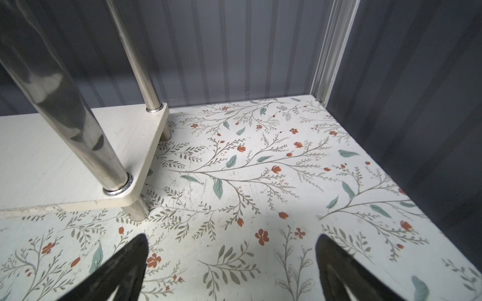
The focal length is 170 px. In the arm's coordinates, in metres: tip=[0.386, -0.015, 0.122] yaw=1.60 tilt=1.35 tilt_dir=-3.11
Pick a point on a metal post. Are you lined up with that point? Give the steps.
Metal post: at (34, 66)
Going straight down, the gripper lands at: (234, 296)
Offset right in the picture: about -0.118 m
Offset up in the picture: about 0.070 m
Picture right, in the arm's axes = (cos(yaw), sin(yaw)) = (cos(1.60), sin(1.60)) = (-0.029, 1.000)
Picture up, in the arm's axes = (-sin(yaw), cos(yaw)) = (-1.000, -0.029)
Move = offset right * picture right + offset up * picture up = -0.118 * (-0.029, 1.000) + 0.070 * (-1.000, -0.029) = (-0.067, -0.120) m
Goal = tip + move = (0.386, -0.015) + (-0.067, -0.120) = (0.319, -0.135) m
Length of the move = sqrt((-0.067)^2 + (-0.120)^2) = 0.137 m
Lined up (within 0.02 m)? 0.137 >= 0.02, so no
